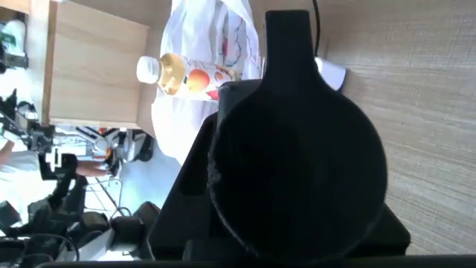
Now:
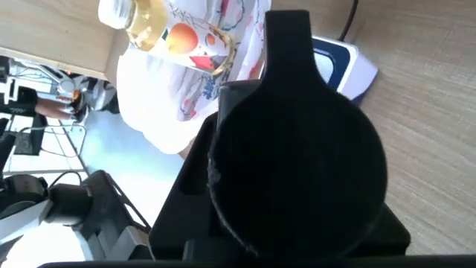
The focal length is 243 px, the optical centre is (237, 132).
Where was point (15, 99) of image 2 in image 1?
[59, 165]
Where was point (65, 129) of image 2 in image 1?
[102, 186]
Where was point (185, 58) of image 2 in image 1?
[203, 94]
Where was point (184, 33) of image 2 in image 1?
[199, 76]
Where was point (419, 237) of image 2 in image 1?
[408, 188]
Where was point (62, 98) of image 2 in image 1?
[97, 157]
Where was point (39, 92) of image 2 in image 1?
[77, 156]
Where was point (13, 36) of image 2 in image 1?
[66, 108]
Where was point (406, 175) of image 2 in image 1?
[387, 142]
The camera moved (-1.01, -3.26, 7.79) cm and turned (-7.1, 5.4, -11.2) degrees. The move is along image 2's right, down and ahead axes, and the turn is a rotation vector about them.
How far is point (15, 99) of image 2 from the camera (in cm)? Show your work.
Match in image 1: (59, 165)
Lens distortion: small
With the camera's turn undone = (59, 165) rotated by (7.1, -5.4, 11.2) degrees = (21, 96)
Shift in x = 21 - 15 = 6 px, too small to triangulate
Estimated depth ≈ 227.4 cm
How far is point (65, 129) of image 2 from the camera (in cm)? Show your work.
Match in image 1: (102, 186)
Lens distortion: small
With the camera's turn undone = (102, 186) rotated by (7.1, -5.4, 11.2) degrees = (67, 127)
Shift in x = 67 - 65 = 2 px, too small to triangulate
Estimated depth ≈ 314.2 cm
